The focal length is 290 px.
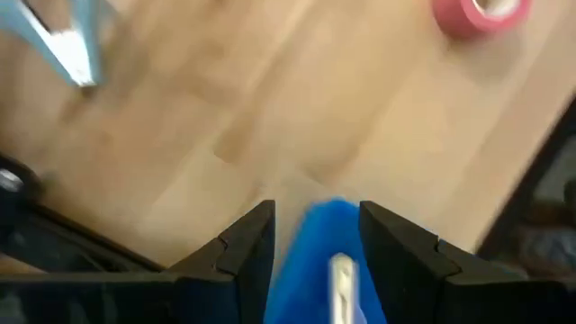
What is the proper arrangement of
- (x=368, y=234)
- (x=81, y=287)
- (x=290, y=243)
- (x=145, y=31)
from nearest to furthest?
(x=81, y=287), (x=368, y=234), (x=145, y=31), (x=290, y=243)

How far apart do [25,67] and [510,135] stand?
361 millimetres

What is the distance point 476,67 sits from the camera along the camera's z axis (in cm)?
23.9

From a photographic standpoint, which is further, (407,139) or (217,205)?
(407,139)

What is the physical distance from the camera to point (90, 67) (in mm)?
167

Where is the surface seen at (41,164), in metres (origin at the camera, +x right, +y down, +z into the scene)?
(-0.150, 0.000, 0.174)

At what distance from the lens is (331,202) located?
0.221m

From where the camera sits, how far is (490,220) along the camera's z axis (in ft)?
0.854

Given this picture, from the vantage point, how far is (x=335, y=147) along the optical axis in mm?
218

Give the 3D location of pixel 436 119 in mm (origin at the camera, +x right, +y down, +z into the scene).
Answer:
(119, -37, 235)

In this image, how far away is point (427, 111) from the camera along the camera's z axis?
0.763ft

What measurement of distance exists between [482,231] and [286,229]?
18.2 centimetres

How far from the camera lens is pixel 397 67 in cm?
22.2

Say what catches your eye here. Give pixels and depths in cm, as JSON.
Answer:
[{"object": "blue box", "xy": [328, 252], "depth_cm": 21.5}]

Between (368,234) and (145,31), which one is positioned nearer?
(368,234)

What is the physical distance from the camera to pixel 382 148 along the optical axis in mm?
227

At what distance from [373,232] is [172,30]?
0.173 m

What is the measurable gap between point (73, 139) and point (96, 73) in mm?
43
